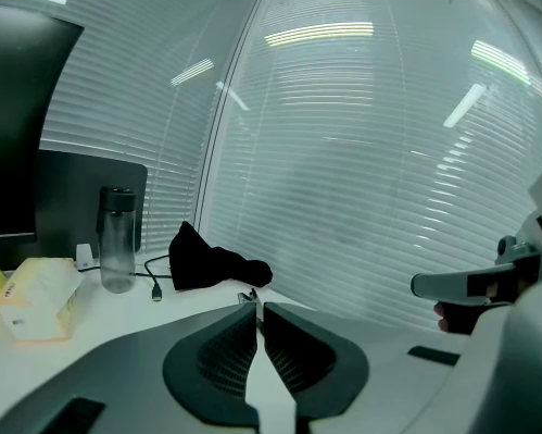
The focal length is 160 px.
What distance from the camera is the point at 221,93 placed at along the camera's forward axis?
0.54 m

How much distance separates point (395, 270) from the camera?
1.069ft

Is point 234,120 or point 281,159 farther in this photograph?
point 234,120

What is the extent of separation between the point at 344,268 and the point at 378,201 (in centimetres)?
17.9

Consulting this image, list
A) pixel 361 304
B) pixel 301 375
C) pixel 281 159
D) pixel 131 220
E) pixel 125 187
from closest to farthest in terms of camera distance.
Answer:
pixel 301 375, pixel 131 220, pixel 125 187, pixel 361 304, pixel 281 159

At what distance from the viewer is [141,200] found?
1.120 feet

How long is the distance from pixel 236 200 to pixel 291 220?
20.3 cm

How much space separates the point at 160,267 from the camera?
0.36 metres

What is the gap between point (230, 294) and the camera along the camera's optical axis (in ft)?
1.11

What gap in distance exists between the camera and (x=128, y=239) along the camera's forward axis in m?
0.24

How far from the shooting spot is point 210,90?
0.51 meters

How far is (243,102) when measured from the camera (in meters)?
0.54

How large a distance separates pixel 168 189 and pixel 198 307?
15.15 inches

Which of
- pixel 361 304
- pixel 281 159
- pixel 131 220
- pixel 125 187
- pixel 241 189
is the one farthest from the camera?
pixel 241 189

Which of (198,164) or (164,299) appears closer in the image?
(164,299)

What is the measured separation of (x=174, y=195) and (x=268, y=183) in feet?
1.04

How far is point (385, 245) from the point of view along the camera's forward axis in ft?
1.12

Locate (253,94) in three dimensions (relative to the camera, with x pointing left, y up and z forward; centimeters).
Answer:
(5.7, 44.7, 51.8)

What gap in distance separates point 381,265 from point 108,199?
568 mm

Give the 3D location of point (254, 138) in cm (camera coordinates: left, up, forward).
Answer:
(5.1, 25.7, 50.9)

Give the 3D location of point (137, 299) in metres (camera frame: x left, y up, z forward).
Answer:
(0.247, -0.152, 0.227)

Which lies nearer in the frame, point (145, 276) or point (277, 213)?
point (145, 276)

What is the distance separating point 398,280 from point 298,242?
0.880 ft
